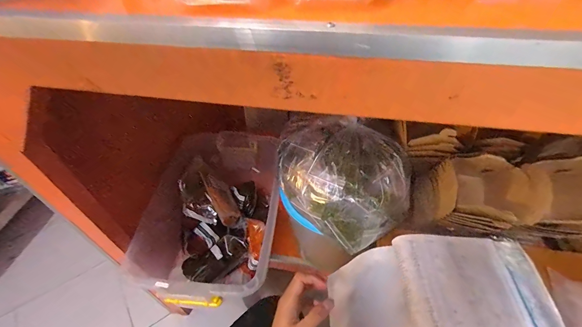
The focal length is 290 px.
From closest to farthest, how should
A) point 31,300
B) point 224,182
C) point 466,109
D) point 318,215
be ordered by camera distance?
point 466,109 → point 318,215 → point 224,182 → point 31,300

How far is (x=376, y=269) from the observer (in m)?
0.512

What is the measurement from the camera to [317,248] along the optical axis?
28.73 inches

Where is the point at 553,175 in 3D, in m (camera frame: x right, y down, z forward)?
(0.416, 0.020, 0.457)

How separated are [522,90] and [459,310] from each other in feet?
1.155

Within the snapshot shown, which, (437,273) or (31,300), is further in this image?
(31,300)

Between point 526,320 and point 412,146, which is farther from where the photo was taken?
point 412,146

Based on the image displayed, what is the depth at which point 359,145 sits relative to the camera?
1.735 feet

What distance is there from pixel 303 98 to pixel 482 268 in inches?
16.88

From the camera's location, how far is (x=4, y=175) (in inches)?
39.93

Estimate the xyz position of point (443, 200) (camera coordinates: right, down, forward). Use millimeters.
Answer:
(283, 68, 537)

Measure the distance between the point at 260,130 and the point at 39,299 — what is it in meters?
0.956

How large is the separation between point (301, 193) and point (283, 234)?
1.088ft

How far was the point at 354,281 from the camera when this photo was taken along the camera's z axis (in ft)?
1.773

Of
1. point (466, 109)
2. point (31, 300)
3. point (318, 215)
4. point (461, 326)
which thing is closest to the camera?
point (466, 109)

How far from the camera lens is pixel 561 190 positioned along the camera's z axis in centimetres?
45.8

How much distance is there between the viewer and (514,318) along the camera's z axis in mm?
411

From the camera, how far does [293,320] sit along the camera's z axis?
0.407m

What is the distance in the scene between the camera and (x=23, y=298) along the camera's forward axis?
96.7cm

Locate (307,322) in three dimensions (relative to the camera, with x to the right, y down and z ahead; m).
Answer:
(0.022, 0.221, 0.400)

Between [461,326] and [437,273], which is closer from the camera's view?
[461,326]

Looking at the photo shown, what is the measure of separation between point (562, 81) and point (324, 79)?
0.491 feet

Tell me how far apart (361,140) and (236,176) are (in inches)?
17.36
